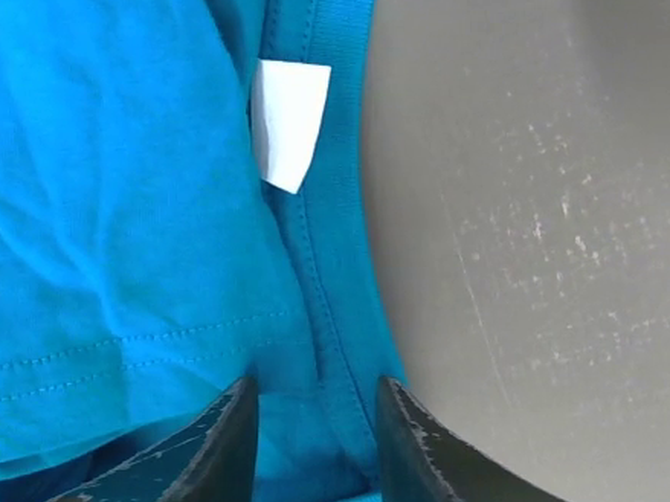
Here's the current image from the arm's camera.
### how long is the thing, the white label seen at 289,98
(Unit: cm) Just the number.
2.6

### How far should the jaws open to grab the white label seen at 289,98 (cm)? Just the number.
1.5

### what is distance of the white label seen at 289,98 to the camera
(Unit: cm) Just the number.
13.0

